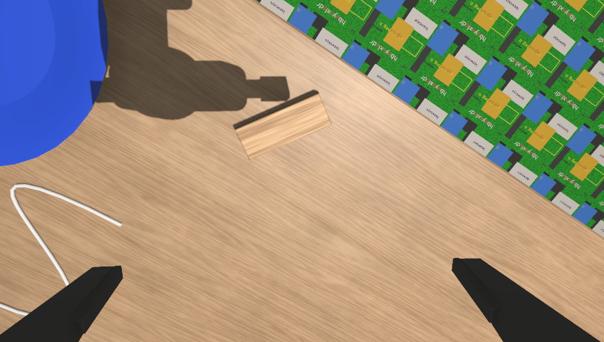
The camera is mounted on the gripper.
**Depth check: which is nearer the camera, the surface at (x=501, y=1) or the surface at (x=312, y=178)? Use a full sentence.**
When the surface at (x=501, y=1) and the surface at (x=312, y=178) are compared by distance to the camera, the closer is the surface at (x=312, y=178).

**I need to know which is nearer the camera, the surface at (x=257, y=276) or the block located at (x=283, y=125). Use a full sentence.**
Of the surface at (x=257, y=276) and the block located at (x=283, y=125), the camera is closer to the block located at (x=283, y=125).

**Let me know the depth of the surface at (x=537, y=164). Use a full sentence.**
The surface at (x=537, y=164) has a depth from the camera of 1356 millimeters.

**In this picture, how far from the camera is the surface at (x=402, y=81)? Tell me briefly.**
The depth of the surface at (x=402, y=81) is 1270 millimeters.

